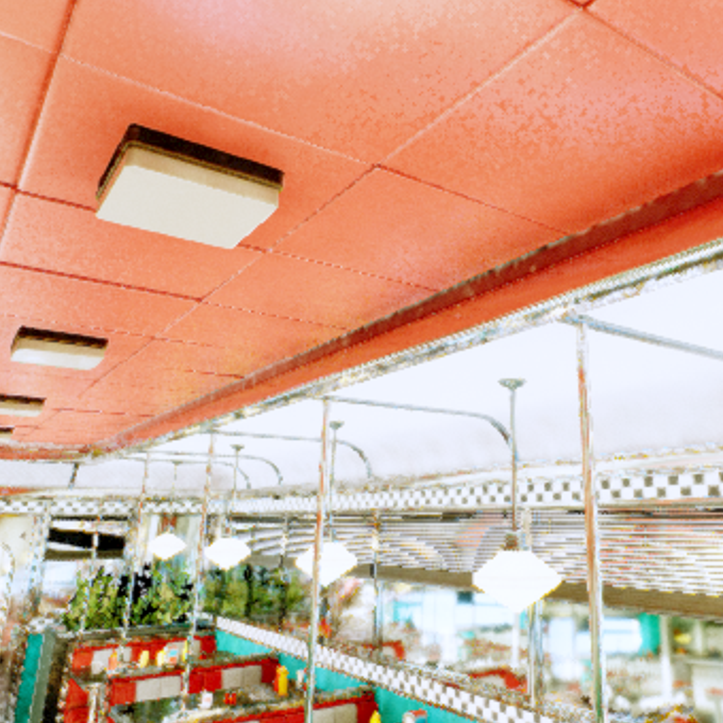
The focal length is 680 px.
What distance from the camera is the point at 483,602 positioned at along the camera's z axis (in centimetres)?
500

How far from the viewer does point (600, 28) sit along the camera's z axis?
108cm

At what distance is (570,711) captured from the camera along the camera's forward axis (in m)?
4.13

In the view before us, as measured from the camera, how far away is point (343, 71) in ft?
4.14

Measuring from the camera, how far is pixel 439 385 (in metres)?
3.67

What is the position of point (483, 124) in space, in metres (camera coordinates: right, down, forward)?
(0.27, -0.51, 1.40)

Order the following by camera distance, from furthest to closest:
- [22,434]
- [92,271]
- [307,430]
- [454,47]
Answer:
[22,434] > [307,430] > [92,271] > [454,47]

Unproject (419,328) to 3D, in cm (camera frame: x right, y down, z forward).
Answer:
(23, -13, 252)

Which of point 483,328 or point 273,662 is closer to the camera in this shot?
point 483,328

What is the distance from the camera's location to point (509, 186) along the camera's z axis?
165 centimetres

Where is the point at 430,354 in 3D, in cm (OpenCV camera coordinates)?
(28, -4, 257)

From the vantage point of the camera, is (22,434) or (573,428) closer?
(573,428)

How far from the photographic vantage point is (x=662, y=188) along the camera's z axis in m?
1.59

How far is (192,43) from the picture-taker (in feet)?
4.03

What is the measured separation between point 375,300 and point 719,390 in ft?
6.12

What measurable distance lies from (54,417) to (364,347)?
404 cm

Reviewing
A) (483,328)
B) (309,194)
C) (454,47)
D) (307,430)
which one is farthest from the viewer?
(307,430)

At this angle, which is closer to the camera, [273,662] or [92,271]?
[92,271]

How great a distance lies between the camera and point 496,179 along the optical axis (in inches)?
64.1

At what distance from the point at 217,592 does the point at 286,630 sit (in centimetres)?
212

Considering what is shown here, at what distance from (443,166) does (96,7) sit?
2.53 ft

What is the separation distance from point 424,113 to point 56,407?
4.84 meters

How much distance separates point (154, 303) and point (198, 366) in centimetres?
118
